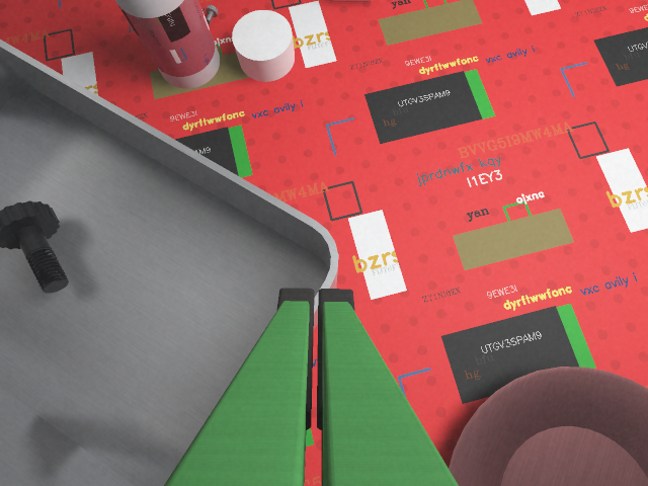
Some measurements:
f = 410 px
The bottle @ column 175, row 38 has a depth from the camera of 0.279 m.
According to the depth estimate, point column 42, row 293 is 0.289 m from the camera.
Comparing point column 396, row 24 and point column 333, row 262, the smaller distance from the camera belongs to point column 333, row 262.
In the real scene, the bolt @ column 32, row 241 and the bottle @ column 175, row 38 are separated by 0.164 m, point to point.
